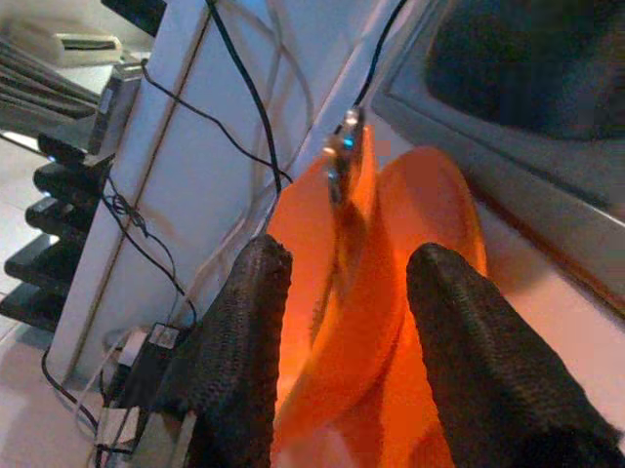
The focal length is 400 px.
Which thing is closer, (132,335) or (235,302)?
(235,302)

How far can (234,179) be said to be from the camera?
0.505 meters

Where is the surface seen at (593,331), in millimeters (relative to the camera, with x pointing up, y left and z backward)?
(-27, -78, -109)

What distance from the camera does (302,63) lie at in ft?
1.492

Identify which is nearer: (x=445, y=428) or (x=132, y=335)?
(x=445, y=428)

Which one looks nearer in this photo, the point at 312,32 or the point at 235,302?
the point at 235,302

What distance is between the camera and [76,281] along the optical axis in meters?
0.557

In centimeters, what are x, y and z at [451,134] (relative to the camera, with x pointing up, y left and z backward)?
(6.1, -8.3, -23.9)

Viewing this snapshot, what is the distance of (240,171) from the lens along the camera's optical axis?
49.9cm

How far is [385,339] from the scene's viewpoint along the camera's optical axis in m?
0.146

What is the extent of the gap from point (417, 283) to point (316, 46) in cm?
42.0

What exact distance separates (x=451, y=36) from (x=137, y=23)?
0.367 meters

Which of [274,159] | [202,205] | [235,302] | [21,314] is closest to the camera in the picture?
[235,302]

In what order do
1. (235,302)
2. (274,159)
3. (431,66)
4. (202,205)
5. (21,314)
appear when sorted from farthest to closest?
(21,314)
(202,205)
(274,159)
(431,66)
(235,302)

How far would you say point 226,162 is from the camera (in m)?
0.495

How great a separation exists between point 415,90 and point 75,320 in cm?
57.2

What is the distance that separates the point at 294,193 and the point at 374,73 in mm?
242

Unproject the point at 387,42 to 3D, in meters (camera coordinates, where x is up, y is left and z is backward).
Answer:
(0.217, -0.081, -0.441)

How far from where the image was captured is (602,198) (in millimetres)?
122

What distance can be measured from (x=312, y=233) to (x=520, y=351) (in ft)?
0.708

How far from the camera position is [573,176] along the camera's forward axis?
13.6 centimetres

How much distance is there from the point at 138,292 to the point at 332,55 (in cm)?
43.0

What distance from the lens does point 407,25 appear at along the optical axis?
41.8 centimetres
